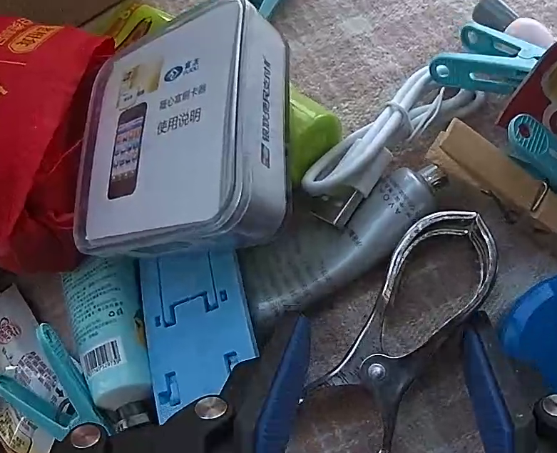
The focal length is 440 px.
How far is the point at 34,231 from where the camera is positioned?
0.13m

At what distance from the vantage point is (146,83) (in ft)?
0.41

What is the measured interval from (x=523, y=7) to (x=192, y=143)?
15.2 centimetres

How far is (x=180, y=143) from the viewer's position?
4.31 inches

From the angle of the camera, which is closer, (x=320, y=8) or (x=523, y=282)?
(x=523, y=282)

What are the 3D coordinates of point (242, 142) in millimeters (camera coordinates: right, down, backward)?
(-9, -19, -101)

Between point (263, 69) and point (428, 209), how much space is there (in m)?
0.06

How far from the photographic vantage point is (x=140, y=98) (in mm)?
124

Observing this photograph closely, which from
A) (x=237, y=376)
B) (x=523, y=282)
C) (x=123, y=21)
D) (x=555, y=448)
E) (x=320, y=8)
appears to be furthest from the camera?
(x=123, y=21)

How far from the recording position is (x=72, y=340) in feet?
0.49

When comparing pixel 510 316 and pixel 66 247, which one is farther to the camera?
pixel 66 247

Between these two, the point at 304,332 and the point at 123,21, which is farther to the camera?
the point at 123,21

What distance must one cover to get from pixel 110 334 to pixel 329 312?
0.07 meters

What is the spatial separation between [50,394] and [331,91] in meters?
0.15

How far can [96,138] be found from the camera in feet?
0.43

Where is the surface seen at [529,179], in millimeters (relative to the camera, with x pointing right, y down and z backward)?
(70, -13, -108)

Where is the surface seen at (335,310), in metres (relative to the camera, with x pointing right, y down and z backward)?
(0.017, 0.026, -0.131)

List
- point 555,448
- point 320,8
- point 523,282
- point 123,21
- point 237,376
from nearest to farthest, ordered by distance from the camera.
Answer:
point 555,448 < point 237,376 < point 523,282 < point 320,8 < point 123,21

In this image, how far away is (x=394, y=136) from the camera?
128mm

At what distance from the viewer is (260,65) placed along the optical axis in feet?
0.37

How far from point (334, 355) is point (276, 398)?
4.3 centimetres

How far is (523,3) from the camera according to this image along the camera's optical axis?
0.15 meters
